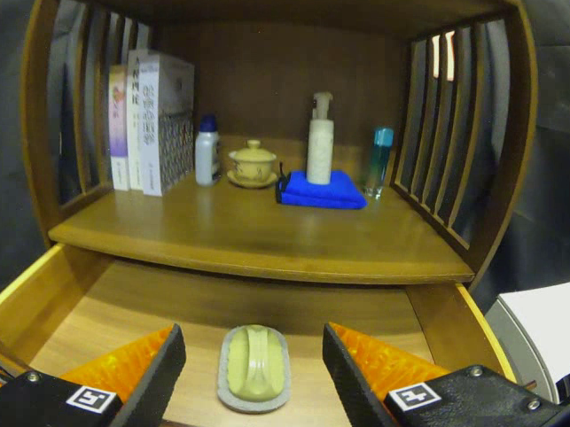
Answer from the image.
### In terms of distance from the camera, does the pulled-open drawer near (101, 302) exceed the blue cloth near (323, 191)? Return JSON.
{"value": false}

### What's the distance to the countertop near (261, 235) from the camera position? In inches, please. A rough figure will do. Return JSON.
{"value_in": 14}

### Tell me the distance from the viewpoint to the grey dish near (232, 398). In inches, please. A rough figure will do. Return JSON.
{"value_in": 9}

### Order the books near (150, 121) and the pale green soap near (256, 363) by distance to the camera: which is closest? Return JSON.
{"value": "pale green soap"}

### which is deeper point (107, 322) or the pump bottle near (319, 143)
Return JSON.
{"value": "pump bottle near (319, 143)"}

